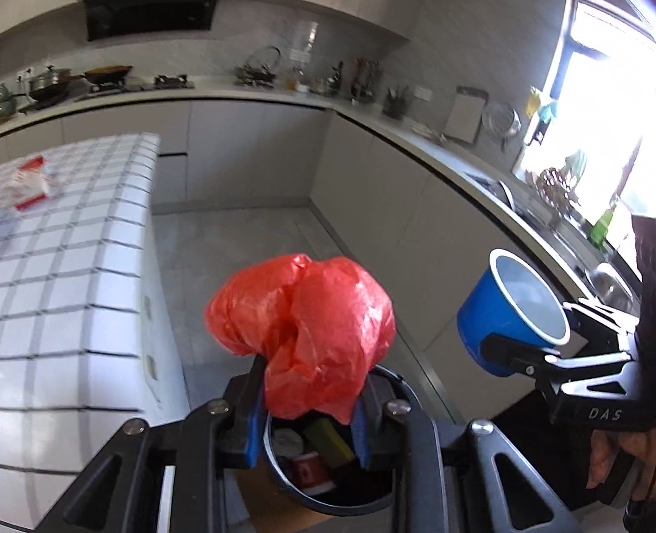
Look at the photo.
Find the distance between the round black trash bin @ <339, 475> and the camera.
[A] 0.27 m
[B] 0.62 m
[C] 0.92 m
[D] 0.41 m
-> D
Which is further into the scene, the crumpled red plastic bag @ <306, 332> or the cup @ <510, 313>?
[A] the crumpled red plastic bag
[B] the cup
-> B
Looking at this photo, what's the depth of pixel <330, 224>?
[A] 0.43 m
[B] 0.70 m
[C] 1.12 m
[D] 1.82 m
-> D
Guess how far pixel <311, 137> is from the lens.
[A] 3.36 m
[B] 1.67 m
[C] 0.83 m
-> B
